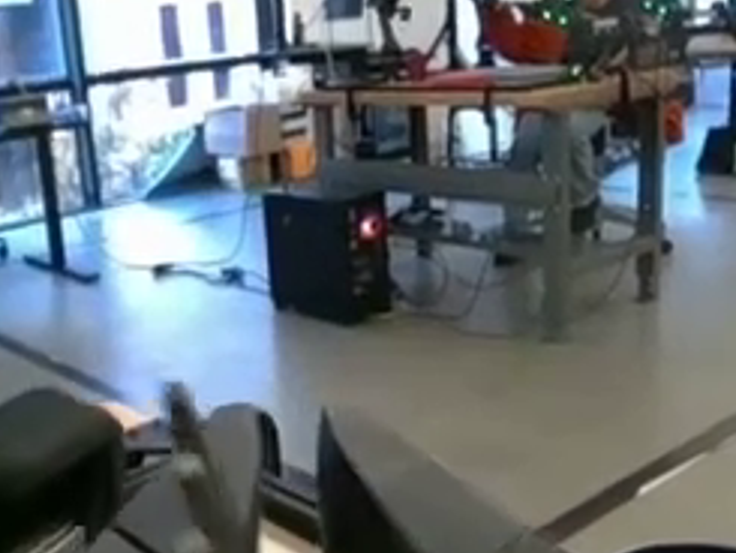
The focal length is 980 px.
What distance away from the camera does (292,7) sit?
4.843 meters

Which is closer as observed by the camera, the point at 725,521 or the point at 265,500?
the point at 265,500

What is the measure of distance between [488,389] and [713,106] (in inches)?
134.64

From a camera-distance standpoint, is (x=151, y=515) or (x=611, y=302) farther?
(x=611, y=302)

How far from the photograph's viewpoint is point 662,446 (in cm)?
256.4

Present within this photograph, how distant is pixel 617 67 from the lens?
355.9 cm

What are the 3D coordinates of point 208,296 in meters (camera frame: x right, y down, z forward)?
(-0.678, 0.082, 4.068)

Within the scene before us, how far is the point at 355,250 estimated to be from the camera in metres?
3.629

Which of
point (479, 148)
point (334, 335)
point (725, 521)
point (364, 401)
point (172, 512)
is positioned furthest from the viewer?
point (479, 148)

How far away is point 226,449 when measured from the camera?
93 millimetres

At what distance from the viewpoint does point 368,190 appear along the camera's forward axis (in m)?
3.747

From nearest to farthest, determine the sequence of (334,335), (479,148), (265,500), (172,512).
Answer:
(172,512)
(265,500)
(334,335)
(479,148)

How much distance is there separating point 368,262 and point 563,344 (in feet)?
2.527

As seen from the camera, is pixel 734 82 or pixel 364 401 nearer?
pixel 364 401

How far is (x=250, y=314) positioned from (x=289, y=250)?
0.292 meters

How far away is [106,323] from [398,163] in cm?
130.3

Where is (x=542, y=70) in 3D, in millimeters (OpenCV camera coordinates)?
(598, -729, 3618)

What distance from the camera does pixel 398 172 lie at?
149.46 inches

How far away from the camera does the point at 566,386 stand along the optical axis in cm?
298.6

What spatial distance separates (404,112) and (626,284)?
1104 mm

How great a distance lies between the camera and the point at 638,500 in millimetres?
2313

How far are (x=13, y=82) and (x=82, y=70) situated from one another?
37.7 centimetres

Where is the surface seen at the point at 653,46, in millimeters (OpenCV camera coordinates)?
(993, -817, 3683)
